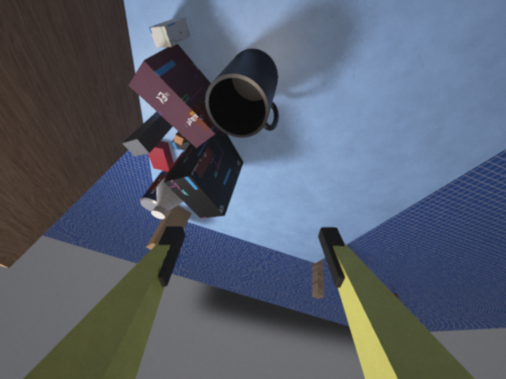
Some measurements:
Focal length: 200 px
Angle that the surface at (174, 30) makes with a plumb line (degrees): 0
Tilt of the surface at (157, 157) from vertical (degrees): 90
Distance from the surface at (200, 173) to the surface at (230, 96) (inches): 6.1
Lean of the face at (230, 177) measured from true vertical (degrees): 0
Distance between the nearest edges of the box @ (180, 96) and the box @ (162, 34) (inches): 0.3
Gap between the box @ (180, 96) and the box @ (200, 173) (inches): 0.4
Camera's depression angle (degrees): 41
